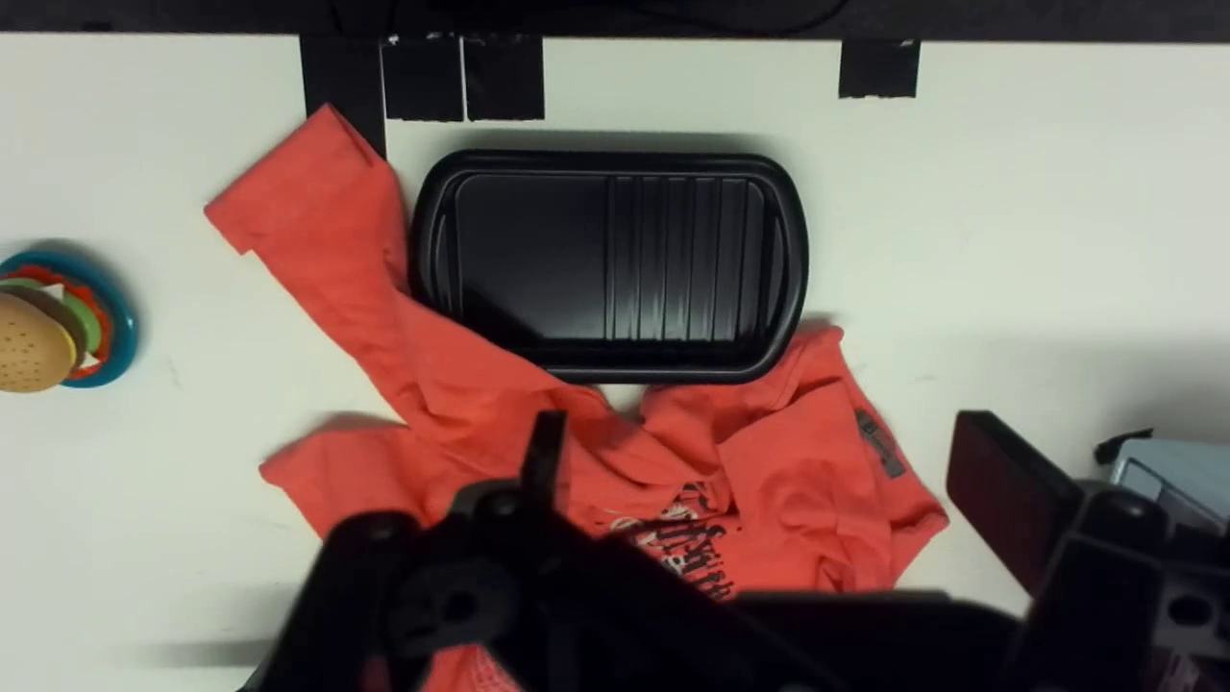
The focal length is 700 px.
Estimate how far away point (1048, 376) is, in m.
0.51
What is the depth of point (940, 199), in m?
0.47
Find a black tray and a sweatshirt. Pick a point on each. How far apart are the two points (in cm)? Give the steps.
Black tray: at (538, 256), depth ≈ 47.4 cm
Sweatshirt: at (798, 460), depth ≈ 50.9 cm
Offset in the image plane ≈ 23.3 cm
Depth offset = 50.9 - 47.4 = 3.5 cm
Straight-line distance = √(offset in the image plane² + depth offset²) = √(23.3² + 3.5²) = 23.6 cm
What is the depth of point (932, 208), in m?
0.47
